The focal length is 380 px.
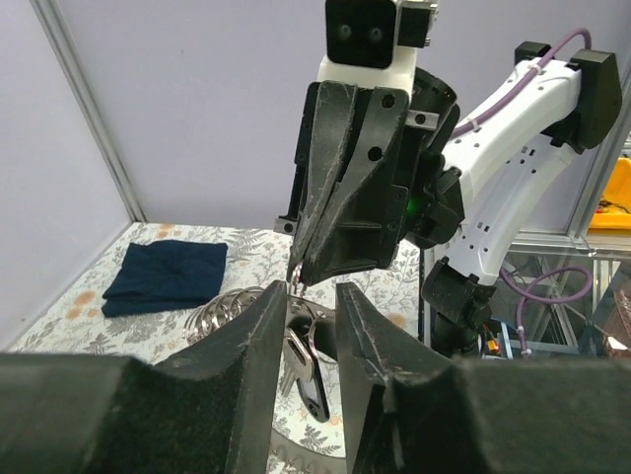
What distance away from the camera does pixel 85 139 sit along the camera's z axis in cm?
84.3

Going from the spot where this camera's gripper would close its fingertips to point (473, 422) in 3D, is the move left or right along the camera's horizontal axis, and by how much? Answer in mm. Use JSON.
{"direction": "right", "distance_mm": 18}

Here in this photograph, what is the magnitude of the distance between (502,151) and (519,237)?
483 millimetres

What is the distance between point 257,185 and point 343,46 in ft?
2.239

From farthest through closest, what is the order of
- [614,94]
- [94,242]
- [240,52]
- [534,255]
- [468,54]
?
[94,242] → [534,255] → [240,52] → [468,54] → [614,94]

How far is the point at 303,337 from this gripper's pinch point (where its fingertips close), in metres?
0.021

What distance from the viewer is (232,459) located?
0.233 feet

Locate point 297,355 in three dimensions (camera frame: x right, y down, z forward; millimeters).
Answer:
(-8, 45, 155)

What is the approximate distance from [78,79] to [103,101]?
5.8 centimetres

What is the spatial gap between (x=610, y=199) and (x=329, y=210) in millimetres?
916

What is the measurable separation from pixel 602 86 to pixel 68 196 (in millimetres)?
923

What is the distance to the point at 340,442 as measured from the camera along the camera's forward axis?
1.626 ft

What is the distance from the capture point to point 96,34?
2.443 feet

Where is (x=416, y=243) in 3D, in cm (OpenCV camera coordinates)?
(9.1, 0.1, 35.3)

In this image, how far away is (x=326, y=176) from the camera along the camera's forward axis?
18.9 centimetres

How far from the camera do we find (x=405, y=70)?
221mm

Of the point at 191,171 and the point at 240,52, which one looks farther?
the point at 191,171

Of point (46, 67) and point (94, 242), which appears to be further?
point (94, 242)

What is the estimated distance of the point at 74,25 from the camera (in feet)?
2.435

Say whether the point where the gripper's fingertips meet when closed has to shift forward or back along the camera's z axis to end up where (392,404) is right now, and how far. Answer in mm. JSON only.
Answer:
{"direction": "back", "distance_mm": 98}

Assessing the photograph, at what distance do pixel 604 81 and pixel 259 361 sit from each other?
0.452 m

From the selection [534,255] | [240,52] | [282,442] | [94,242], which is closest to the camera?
[282,442]

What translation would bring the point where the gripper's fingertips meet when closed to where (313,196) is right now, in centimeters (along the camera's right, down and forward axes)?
(0.2, -4.0, 3.2)

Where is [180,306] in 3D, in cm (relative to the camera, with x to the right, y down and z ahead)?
(-25.4, 11.9, 71.0)

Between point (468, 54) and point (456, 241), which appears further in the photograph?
point (468, 54)

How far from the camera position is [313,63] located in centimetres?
69.9

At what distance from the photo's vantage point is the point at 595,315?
71.3cm
